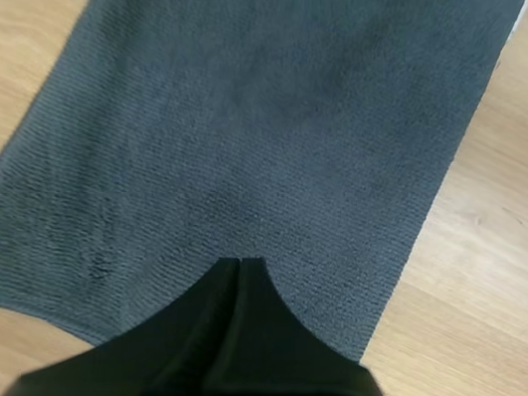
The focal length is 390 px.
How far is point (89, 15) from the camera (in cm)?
20.0
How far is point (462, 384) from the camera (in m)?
0.186
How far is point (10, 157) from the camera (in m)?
0.194
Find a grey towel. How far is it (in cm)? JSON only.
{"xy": [265, 99], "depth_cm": 19.1}
